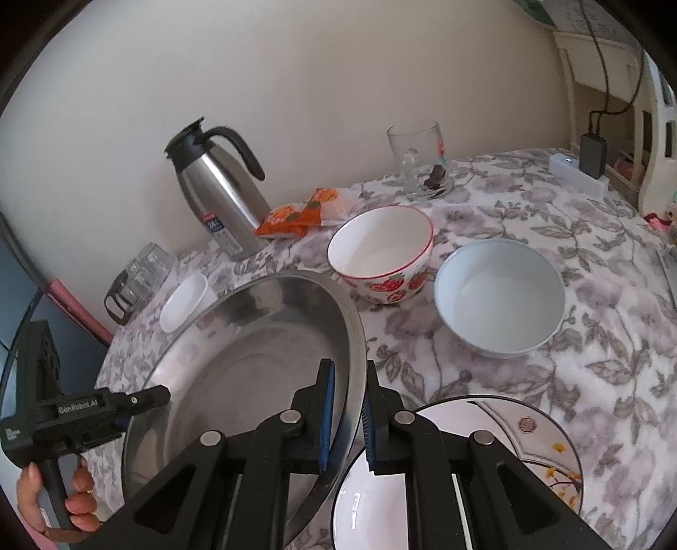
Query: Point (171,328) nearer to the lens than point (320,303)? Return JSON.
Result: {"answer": false}
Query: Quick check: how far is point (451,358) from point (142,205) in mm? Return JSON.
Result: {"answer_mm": 817}
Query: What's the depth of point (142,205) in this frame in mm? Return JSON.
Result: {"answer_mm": 548}
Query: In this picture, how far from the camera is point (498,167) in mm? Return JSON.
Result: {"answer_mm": 359}
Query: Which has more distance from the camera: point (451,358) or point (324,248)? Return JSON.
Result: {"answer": "point (324,248)"}
